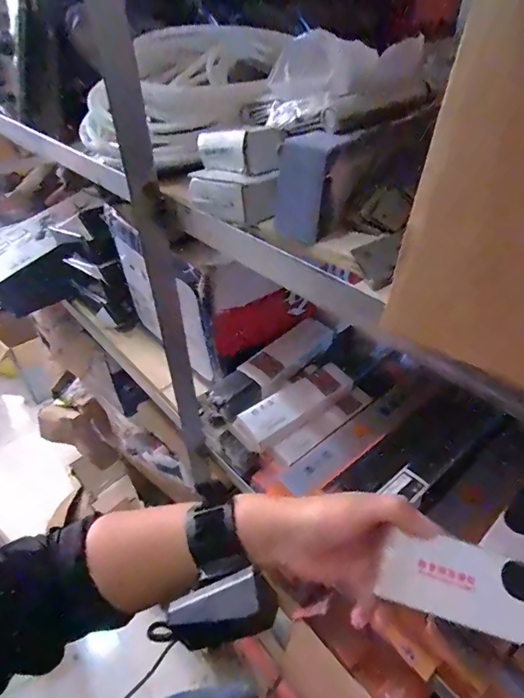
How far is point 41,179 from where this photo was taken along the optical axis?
1.033 m

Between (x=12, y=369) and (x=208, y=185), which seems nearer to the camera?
(x=208, y=185)

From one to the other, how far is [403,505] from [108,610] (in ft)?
0.760

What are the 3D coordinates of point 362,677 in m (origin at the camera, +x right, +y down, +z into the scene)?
(0.129, 0.421, 0.549)

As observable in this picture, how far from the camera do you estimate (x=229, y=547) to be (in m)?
0.299

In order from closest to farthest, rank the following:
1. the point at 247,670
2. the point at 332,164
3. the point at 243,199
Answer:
the point at 332,164
the point at 243,199
the point at 247,670

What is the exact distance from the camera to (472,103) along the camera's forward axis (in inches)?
5.91

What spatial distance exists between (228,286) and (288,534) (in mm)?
301

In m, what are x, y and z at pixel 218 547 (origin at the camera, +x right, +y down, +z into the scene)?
(-0.030, 0.138, 0.300)

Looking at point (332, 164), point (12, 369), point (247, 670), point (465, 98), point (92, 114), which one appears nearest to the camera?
point (465, 98)

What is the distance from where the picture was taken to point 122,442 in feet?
2.875

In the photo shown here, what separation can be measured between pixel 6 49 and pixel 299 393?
54.9 cm

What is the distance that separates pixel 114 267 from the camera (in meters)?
0.732

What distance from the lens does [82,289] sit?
84.1 centimetres

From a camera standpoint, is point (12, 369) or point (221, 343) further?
point (12, 369)

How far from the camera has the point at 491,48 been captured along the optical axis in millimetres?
140

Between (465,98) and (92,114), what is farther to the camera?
(92,114)

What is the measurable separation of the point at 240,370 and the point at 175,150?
0.257 m

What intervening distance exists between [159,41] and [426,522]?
523 mm

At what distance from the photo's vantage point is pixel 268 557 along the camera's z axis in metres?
0.295

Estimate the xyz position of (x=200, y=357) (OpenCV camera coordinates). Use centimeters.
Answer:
(-8.6, 1.2, 59.3)

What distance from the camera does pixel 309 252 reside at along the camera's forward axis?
30.1 centimetres

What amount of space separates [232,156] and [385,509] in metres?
0.270
